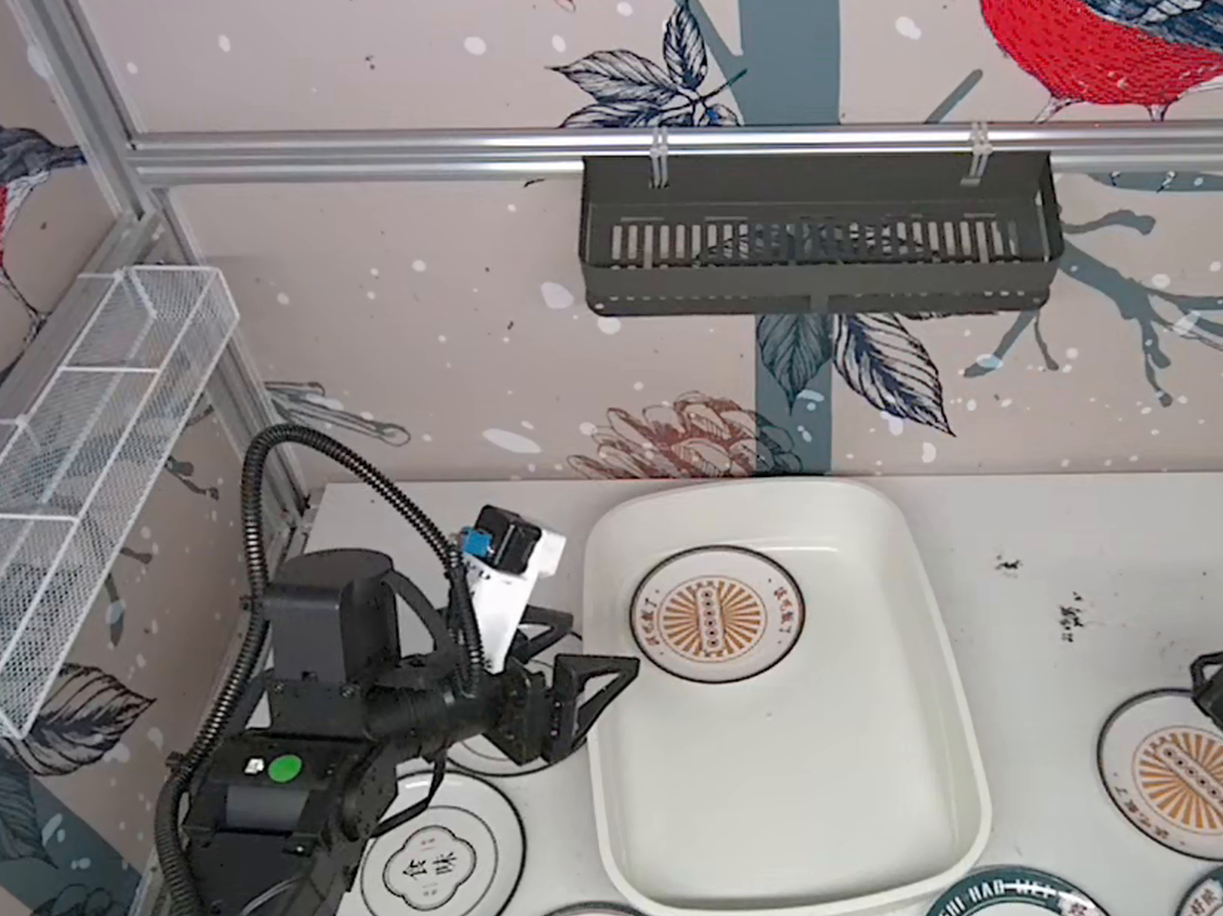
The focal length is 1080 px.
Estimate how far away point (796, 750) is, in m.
1.007
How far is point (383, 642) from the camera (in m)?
0.582
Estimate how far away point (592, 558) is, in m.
1.061
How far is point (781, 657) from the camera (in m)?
1.059
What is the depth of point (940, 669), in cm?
97.0
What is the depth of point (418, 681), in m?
0.618
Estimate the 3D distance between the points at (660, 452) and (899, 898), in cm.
61.4
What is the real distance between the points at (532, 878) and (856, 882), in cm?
28.2
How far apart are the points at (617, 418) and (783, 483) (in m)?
0.212
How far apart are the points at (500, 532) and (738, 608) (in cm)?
51.7
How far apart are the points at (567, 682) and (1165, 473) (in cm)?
88.2
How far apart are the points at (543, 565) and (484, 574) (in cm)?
3.6
